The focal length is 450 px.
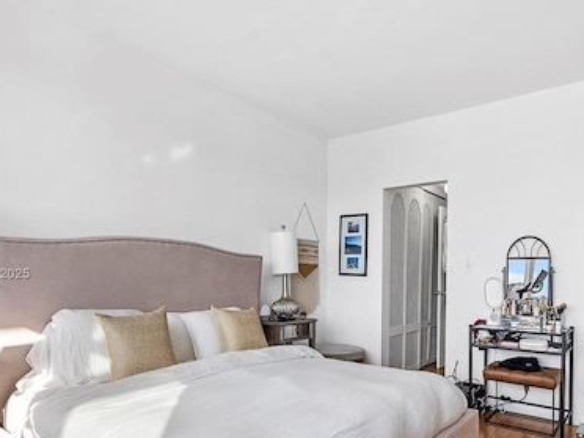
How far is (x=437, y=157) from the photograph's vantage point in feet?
14.3

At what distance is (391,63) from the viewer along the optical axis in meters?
3.45

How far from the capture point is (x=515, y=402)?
3536 mm

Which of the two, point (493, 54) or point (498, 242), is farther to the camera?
point (498, 242)

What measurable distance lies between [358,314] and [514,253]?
1.77 metres

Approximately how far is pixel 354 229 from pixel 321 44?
219 centimetres

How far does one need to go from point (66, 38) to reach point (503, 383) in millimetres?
4236

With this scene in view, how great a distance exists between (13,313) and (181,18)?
2.03 m

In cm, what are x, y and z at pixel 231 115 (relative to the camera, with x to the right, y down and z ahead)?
(-51, -89, 418)

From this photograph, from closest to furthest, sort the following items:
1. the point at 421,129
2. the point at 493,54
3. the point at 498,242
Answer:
the point at 493,54
the point at 498,242
the point at 421,129

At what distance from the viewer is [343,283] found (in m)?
4.97

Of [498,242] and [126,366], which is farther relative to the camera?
[498,242]

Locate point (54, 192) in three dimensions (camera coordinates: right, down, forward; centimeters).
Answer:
(-149, -15, 303)

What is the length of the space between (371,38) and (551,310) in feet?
8.08

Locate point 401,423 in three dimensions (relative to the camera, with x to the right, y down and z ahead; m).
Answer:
(0.50, 0.93, 1.90)

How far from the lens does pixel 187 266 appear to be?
11.7ft

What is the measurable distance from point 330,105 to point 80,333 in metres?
2.90

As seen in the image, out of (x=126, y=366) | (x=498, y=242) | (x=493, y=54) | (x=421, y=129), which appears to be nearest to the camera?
(x=126, y=366)

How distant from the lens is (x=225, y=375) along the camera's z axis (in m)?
2.43

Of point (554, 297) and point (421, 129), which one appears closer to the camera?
point (554, 297)

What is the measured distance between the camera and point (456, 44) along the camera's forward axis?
3.13m

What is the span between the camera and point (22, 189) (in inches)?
114

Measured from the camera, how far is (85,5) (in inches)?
117
